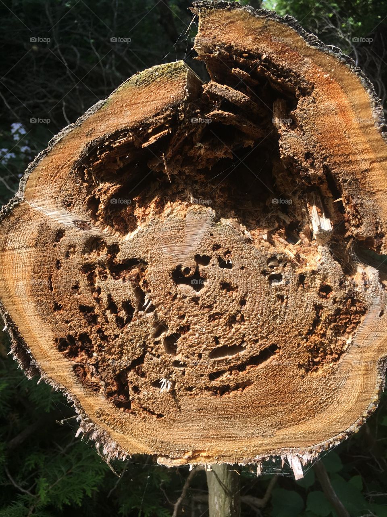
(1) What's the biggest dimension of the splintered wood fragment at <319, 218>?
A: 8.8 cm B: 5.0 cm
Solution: B
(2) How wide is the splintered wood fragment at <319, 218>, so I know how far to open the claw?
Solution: 1.5 cm.
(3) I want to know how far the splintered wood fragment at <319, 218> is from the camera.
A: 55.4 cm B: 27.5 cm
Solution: A
